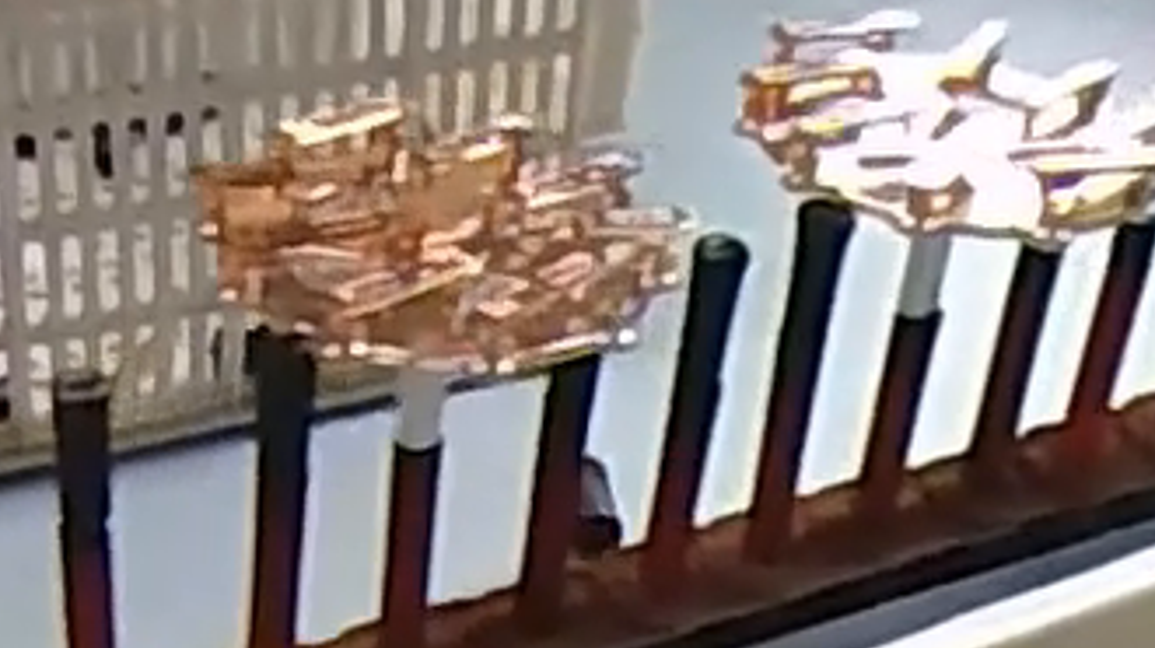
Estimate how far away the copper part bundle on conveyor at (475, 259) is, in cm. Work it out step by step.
Endpoints: (197, 203), (681, 278)
Physical size ≈ 14.5 cm
Size in pixels = √((681 - 197)² + (278 - 203)²) = 490 px
Focal length ≈ 2080 px
Depth = focal length · physical size / size in pixels = 2080 · 14.5 / 490 = 61.6 cm
